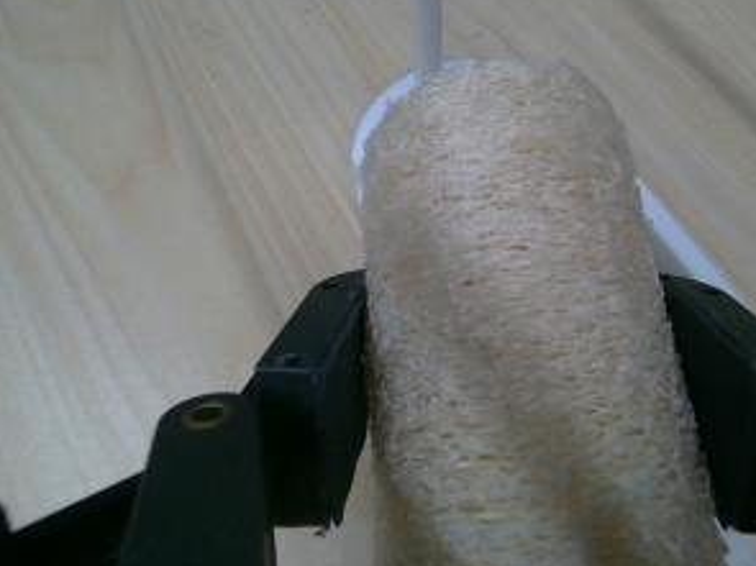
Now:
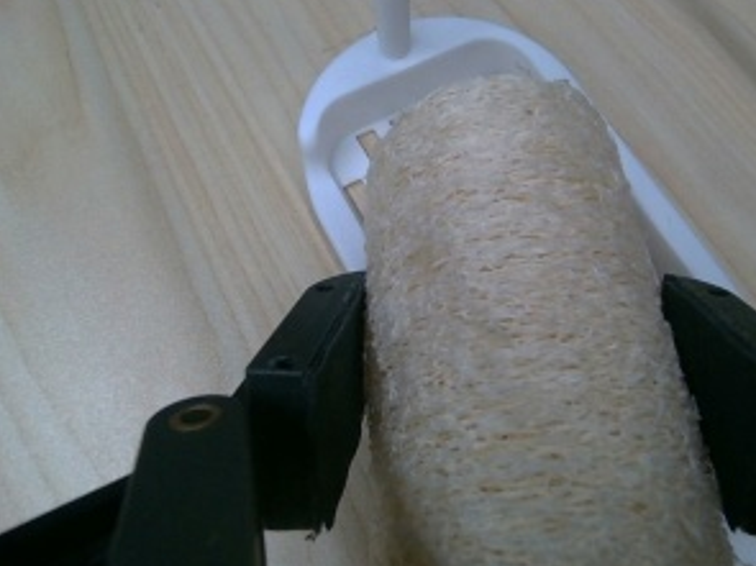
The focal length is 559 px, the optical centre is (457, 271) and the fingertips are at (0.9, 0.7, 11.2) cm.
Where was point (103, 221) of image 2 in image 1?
[189, 235]
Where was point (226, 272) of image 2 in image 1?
[292, 273]
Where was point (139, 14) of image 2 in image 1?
[211, 65]
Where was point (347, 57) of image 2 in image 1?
[386, 96]
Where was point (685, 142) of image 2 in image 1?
[675, 157]
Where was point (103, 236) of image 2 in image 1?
[189, 247]
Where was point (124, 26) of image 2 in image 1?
[199, 75]
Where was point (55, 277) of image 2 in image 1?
[151, 282]
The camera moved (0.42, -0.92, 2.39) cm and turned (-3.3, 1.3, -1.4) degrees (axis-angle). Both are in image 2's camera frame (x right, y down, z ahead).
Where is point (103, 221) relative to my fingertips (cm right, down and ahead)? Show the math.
In image 1: (189, 235)
Lens distortion: small
Corrected for the turn = (189, 235) rotated by (3.3, -1.3, 1.4) degrees = (173, 195)
Shift in x = 173 - 103 = 70 px
Pixels from centre = 173 - 457 = -284 px
Depth = (focal length * move right - pixels from centre * move ahead) / shift = (559 * 0.42 - (-284) * 2.39) / 70 = (234.78 - (-678.76)) / 70 = 913.54 / 70 = 13.1 cm
Right of the camera = (x - centre x) * depth / focal length = (103 - 457) * 13.1 / 559 = -8.3 cm
Down from the camera = (y - centre y) * depth / focal length = (221 - 271) * 13.1 / 559 = -1.2 cm
Offset = (right, down, depth) - fingertips = (-8.3, -1.2, 13.1) - (0.9, 0.7, 11.2) = (-9.2, -1.9, 1.9) cm
Between the fingers? no
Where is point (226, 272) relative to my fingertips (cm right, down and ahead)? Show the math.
In image 1: (292, 273)
Lens distortion: small
Corrected for the turn = (292, 273) rotated by (3.3, -1.3, 1.4) degrees = (278, 236)
Shift in x = 278 - 226 = 52 px
Pixels from centre = 278 - 457 = -179 px
Depth = (focal length * move right - pixels from centre * move ahead) / shift = (559 * 0.42 - (-179) * 2.39) / 52 = (234.78 - (-427.81)) / 52 = 662.59 / 52 = 12.7 cm
Right of the camera = (x - centre x) * depth / focal length = (226 - 457) * 12.7 / 559 = -5.2 cm
Down from the camera = (y - centre y) * depth / focal length = (272 - 271) * 12.7 / 559 = 0.0 cm
Offset = (right, down, depth) - fingertips = (-5.2, 0.0, 12.7) - (0.9, 0.7, 11.2) = (-6.1, -0.7, 1.5) cm
Between the fingers? no
